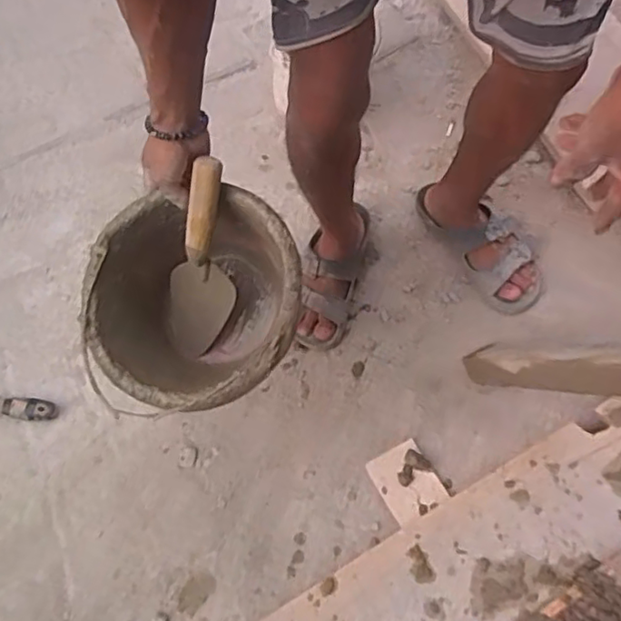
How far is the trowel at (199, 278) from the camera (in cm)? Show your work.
Edges: (201, 156), (201, 357)
Physical span ≈ 24.3 cm
Apparent span = 357 - 156 = 201 px
Focal length ≈ 630 px
Distance from the camera = focal length * physical span / apparent span = 630 * 24.3 / 201 = 76.2 cm
